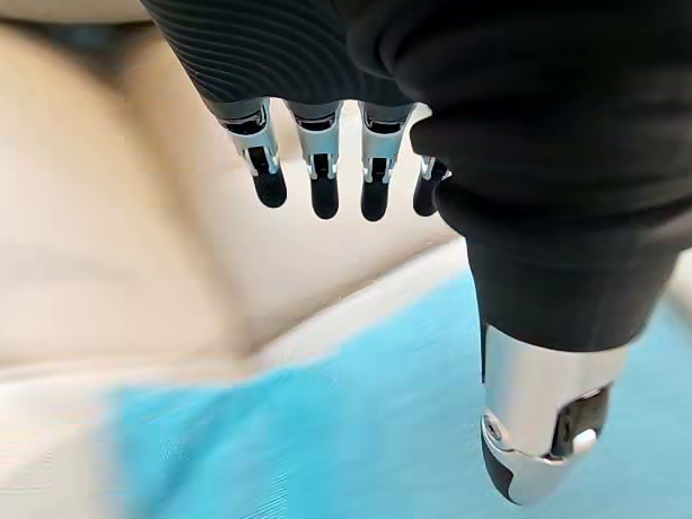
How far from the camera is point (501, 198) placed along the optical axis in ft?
0.17

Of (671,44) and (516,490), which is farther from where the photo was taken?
(516,490)

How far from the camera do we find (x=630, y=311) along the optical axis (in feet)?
0.17

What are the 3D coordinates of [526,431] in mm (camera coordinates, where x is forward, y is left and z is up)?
(68, -36, -35)

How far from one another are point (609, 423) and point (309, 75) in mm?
293

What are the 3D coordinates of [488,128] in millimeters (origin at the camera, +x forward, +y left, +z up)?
(48, -19, 17)

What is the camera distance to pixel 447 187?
0.199ft

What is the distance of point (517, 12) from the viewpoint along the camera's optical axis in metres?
0.04

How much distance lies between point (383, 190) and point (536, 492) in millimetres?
144

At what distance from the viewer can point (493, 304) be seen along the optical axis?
6.0 cm

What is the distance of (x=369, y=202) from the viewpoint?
0.20 metres

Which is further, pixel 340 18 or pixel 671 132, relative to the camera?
pixel 340 18

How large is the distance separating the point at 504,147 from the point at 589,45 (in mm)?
13

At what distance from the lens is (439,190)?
0.06m

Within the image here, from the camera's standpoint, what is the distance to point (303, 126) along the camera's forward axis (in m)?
0.14
